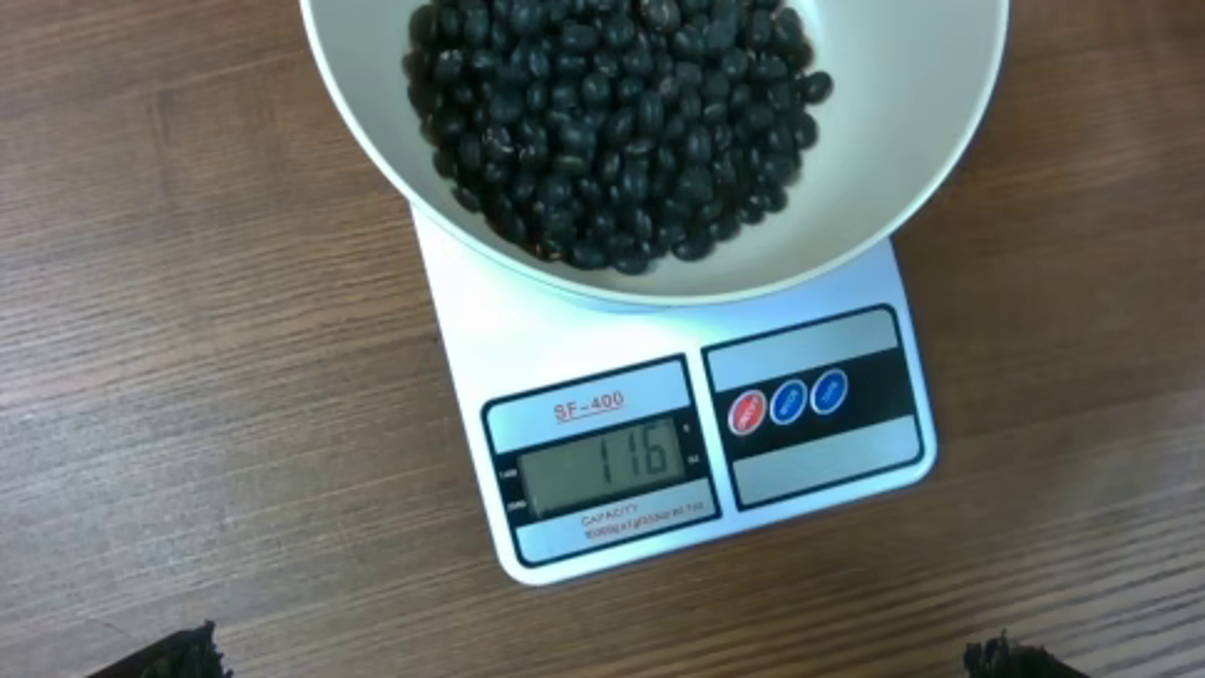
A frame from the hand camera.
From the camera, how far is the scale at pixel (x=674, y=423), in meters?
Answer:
0.262 m.
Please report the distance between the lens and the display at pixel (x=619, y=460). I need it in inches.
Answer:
10.3 in.
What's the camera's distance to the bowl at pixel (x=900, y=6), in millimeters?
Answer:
227 mm.
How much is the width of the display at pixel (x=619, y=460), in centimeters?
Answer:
2.1 cm.
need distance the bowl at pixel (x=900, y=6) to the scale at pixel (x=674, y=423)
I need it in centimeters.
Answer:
13.9 cm.
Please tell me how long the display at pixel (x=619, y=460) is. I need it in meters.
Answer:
0.052 m.
